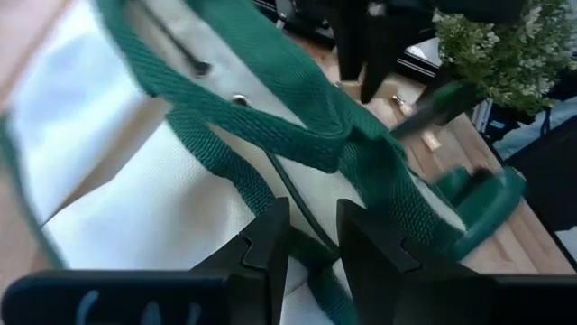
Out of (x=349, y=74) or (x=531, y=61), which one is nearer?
(x=349, y=74)

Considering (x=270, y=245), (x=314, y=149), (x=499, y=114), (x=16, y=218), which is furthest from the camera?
(x=499, y=114)

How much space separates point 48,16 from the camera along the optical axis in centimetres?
27.2

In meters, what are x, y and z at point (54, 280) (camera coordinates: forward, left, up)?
(0.034, 0.028, -0.014)

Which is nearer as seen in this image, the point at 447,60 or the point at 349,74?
the point at 349,74

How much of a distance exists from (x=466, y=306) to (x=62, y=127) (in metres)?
0.220

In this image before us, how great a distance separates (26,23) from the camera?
256 millimetres

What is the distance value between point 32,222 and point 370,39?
255mm

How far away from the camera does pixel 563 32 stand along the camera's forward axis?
14.05 inches

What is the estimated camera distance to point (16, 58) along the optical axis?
230 mm

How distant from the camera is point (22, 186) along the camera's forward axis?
0.173 metres

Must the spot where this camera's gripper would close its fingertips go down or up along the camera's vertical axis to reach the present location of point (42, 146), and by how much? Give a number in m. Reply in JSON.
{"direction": "up", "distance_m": 0.030}

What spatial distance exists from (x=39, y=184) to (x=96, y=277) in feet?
0.604

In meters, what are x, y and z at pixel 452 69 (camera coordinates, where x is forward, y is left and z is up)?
(0.431, -0.240, 0.143)

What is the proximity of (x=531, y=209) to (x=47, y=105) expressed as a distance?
617 mm

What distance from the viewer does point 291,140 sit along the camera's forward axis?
0.331 ft

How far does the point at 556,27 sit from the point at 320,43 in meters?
0.309

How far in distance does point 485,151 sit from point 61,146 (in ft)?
1.968

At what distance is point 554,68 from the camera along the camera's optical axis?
36.8 cm

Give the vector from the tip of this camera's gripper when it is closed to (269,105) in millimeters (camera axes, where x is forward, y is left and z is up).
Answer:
(21, 20, 46)

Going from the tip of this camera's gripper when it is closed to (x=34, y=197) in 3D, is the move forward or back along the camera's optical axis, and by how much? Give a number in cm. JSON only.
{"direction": "forward", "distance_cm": 5.9}

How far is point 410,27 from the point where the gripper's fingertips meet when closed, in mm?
172

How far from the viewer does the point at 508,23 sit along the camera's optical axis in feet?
0.585

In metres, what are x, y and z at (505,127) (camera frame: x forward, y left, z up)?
(0.751, -0.559, 0.098)

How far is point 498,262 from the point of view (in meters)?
0.338

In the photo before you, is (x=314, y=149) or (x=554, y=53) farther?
(x=554, y=53)

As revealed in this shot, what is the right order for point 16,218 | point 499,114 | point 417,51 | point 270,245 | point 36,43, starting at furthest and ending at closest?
point 499,114
point 417,51
point 36,43
point 16,218
point 270,245
